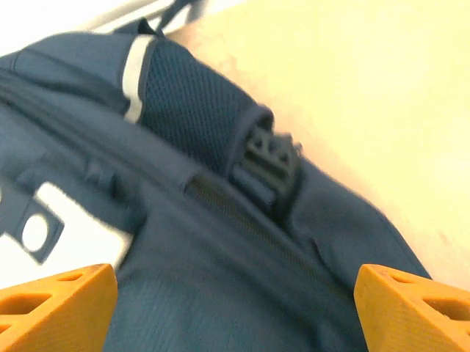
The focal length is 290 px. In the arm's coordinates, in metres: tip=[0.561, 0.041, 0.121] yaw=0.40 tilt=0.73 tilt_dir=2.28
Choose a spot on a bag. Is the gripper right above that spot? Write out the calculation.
Bag: at (144, 166)
Spot straight below the gripper: (262, 265)
Offset right in the image: about -0.056 m
Offset up in the image: about 0.049 m
Image right, in the arm's axes = (cos(yaw), sin(yaw)) = (cos(0.40), sin(0.40)) = (0.921, 0.389)
Image up, in the arm's axes = (-sin(yaw), cos(yaw)) = (-0.389, 0.921)
Move = offset right * image right + offset up * image up = -0.056 * (0.921, 0.389) + 0.049 * (-0.389, 0.921) = (-0.071, 0.023) m
Target = tip + move = (0.561, 0.041) + (-0.071, 0.023) = (0.490, 0.064) m
Distance to move = sqrt((-0.071)^2 + 0.023^2) = 0.075 m
Lined up (within 0.02 m)? 0.075 >= 0.02, so no
